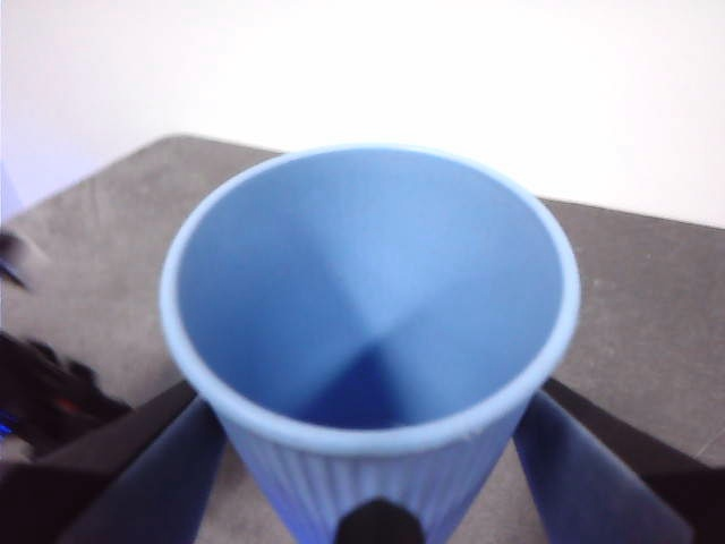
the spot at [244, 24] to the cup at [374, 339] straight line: 794mm
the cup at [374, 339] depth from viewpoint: 152mm
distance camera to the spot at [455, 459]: 74mm
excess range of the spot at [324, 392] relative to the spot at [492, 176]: 52mm
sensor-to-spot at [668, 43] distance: 609mm
